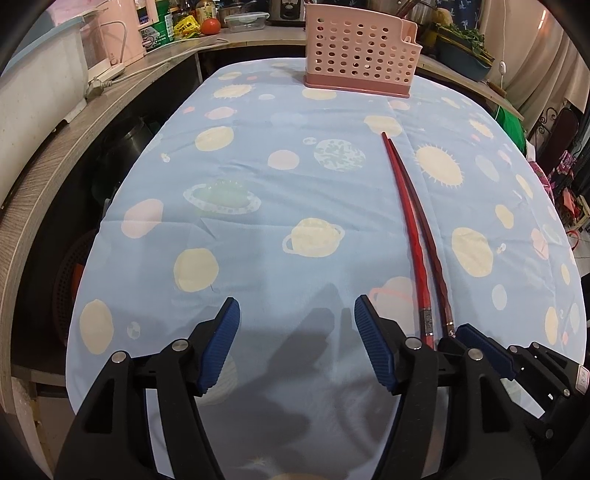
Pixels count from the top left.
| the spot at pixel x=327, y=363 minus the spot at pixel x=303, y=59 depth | -27.5 cm |
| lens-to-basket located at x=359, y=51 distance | 24.2 cm |
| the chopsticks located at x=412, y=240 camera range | 16.3 cm |
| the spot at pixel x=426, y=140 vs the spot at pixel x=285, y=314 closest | The spot at pixel x=285, y=314 |
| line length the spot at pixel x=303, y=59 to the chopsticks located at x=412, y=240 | 48.0 cm |
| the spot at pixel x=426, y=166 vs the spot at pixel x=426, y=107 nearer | The spot at pixel x=426, y=166 |
